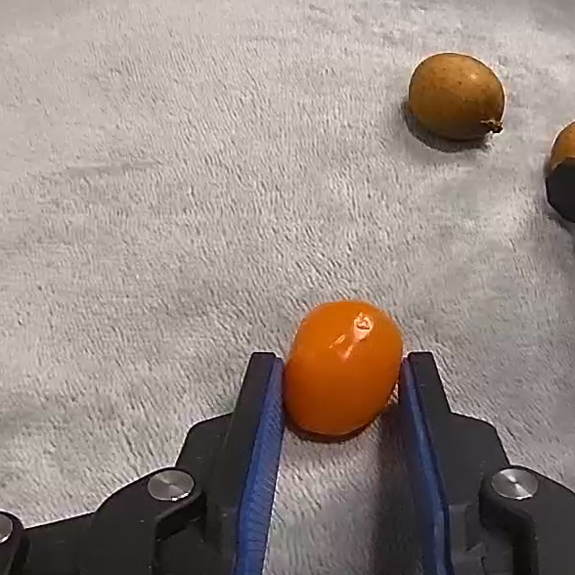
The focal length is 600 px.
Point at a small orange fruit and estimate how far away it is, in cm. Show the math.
Position in the image: (342, 370)
Edge pixels: (325, 441), (357, 299)
Apparent size = √((357 − 325)² + (441 − 299)²) = 146 px
Actual size ≈ 3.0 cm
Depth = focal length × actual size ÷ apparent size = 600 × 3.0 ÷ 146 = 12.3 cm
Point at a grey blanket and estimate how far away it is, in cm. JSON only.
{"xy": [13, 153], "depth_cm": 14.4}
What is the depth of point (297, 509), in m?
0.106
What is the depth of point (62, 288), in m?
0.125
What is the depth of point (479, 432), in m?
0.094
